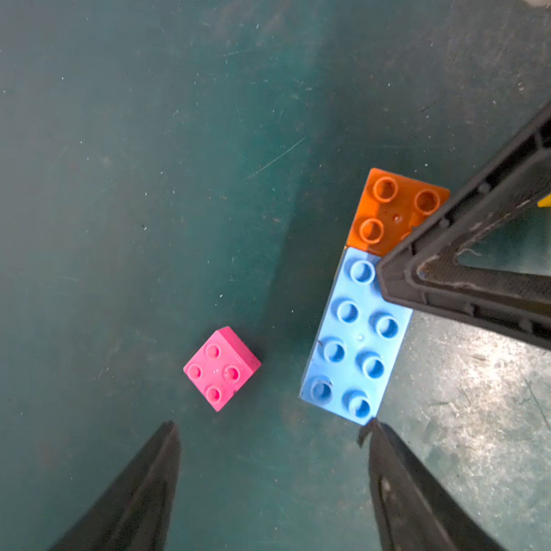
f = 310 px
Query: From the camera's view, the blue brick at pixel x=357, y=348 is not on which side of the loose pink brick at pixel x=222, y=368: right or left?
Options: left | right
Result: left
Query: To crop the loose pink brick at pixel x=222, y=368 out of this picture while leaving the blue brick at pixel x=357, y=348 in, which edge, left or right, should the crop come from?
Options: right | left
Result: left
